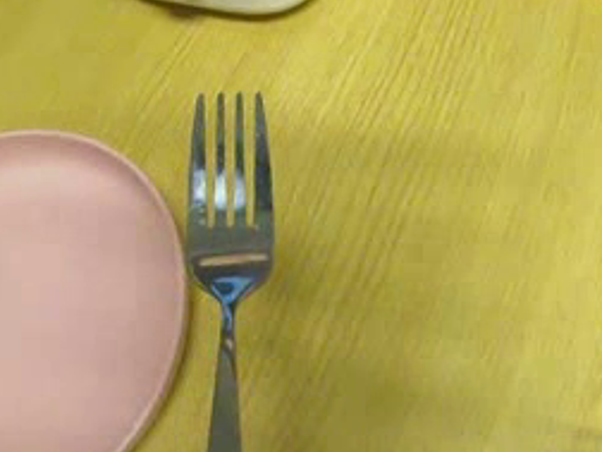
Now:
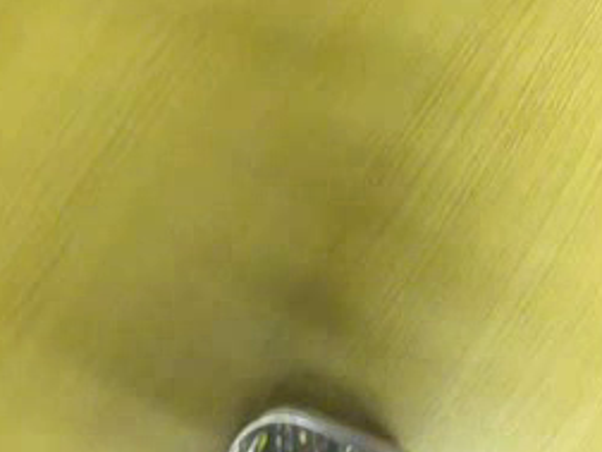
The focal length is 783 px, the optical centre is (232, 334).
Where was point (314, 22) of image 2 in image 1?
[517, 130]
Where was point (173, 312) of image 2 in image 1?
[476, 436]
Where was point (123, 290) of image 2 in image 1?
[415, 423]
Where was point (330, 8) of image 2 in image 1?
[527, 114]
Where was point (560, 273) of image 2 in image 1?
out of view
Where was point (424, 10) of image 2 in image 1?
out of view
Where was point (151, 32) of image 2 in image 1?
[361, 159]
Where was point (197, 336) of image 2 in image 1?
out of view
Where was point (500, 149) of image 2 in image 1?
out of view
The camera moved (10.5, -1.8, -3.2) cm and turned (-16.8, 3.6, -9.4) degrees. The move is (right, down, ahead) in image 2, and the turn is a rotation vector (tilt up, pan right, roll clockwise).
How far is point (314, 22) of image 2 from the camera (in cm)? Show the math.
In image 1: (517, 130)
Lens distortion: too large to triangulate
Estimated depth ≈ 35.2 cm
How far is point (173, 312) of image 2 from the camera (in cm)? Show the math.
In image 1: (476, 436)
Lens distortion: too large to triangulate
Estimated depth ≈ 34.8 cm
